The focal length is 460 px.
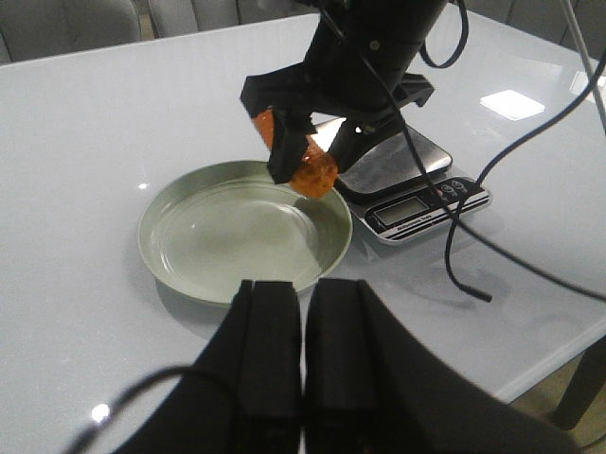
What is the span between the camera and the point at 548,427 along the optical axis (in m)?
0.061

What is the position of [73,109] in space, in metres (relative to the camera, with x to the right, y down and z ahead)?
(-0.322, -0.135, 0.653)

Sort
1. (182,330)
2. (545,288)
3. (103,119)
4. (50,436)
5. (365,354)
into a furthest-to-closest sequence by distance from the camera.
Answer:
(103,119) > (545,288) > (182,330) > (50,436) > (365,354)

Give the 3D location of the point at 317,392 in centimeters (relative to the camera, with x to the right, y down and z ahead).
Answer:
(0.2, 3.2, 8.0)

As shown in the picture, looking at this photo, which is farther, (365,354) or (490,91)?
(490,91)

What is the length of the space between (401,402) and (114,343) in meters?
0.350

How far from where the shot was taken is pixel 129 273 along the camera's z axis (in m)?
0.421

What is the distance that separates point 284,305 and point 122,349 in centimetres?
31.0

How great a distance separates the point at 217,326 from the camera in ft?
1.238

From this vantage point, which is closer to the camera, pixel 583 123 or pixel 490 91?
pixel 583 123

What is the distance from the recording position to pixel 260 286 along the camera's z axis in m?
0.108

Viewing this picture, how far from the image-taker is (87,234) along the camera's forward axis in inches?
18.12

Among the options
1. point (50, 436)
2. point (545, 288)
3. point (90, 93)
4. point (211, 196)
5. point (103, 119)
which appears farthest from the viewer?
point (90, 93)

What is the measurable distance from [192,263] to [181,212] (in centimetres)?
7.0

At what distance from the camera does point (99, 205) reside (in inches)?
19.49

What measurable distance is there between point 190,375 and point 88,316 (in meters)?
0.354

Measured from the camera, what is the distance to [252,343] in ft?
0.286

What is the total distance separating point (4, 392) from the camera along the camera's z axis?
0.336m

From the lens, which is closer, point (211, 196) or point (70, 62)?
point (211, 196)

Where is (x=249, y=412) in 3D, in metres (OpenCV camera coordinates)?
(-0.008, 0.032, 0.072)

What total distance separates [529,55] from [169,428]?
0.932 metres

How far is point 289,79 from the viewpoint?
1.048 ft

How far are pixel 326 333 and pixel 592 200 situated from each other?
0.536m
